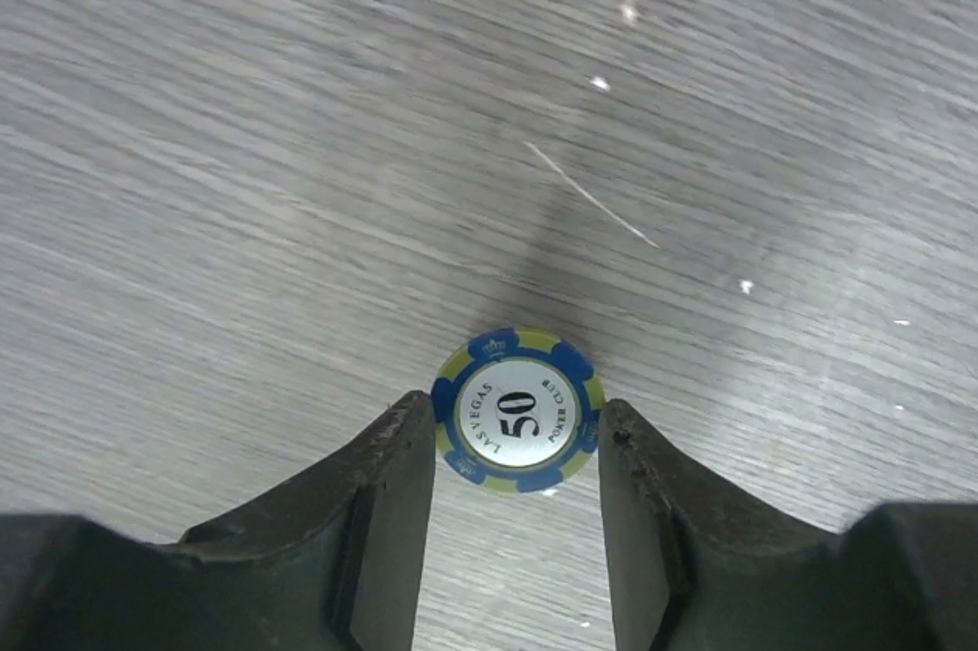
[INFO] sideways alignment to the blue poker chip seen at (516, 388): right: 0.001 m
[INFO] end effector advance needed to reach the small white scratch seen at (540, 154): 0.042 m
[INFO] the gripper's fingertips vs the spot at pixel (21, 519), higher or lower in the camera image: higher
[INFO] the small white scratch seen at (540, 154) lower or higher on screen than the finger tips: higher
